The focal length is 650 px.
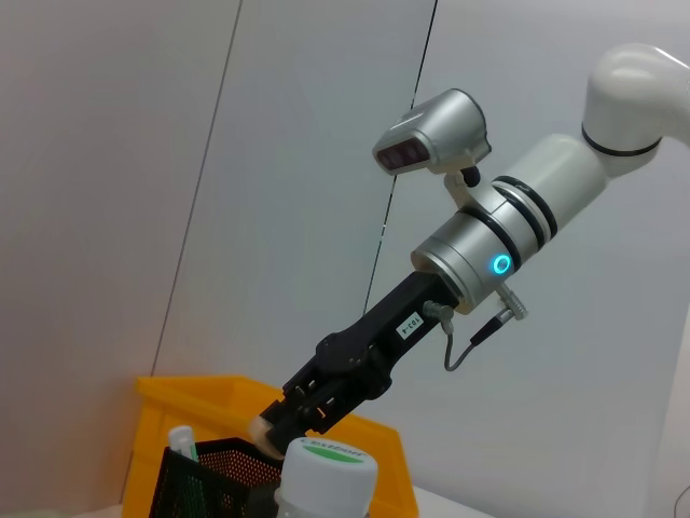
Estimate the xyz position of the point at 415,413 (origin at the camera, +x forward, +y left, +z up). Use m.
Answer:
(0.906, -0.107, -0.209)

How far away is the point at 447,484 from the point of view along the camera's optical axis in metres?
0.878

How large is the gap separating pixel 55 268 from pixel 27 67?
5.50 inches

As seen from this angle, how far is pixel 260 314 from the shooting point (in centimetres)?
72.1

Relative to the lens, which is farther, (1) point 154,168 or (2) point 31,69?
(1) point 154,168

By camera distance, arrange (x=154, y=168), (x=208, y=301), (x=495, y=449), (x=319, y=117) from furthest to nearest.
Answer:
1. (x=495, y=449)
2. (x=319, y=117)
3. (x=208, y=301)
4. (x=154, y=168)

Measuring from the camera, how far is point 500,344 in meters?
0.870

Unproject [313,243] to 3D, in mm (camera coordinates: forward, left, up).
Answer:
(792, 29, 23)

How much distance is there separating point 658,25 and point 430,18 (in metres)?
0.300

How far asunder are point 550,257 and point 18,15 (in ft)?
2.183

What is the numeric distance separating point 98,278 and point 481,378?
539 mm

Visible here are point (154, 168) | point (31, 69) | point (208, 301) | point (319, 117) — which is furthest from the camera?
point (319, 117)

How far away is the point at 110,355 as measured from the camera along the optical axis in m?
0.542

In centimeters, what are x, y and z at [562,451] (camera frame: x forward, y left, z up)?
(82.9, -28.1, -23.7)

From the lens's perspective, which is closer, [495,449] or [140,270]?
[140,270]

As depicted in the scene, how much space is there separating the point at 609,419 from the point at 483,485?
180mm

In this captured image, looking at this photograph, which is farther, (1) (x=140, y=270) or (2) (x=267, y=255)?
(2) (x=267, y=255)

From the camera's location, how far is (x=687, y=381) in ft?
6.017

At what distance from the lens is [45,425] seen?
1.636ft

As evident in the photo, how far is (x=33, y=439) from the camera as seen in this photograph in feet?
1.615

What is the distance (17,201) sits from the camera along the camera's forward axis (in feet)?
1.455

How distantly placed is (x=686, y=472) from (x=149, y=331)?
1734 mm

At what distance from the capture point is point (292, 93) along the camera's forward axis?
698 millimetres
